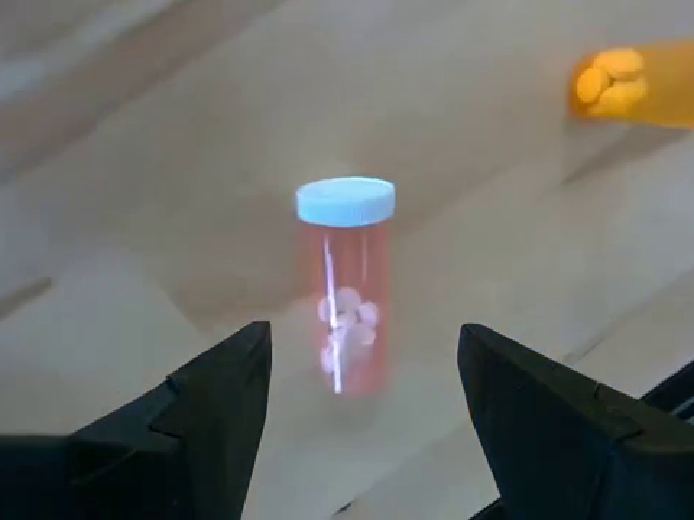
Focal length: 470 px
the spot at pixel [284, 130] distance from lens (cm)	13.7
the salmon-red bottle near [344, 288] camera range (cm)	15.0
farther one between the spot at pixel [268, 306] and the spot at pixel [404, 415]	spot at pixel [404, 415]
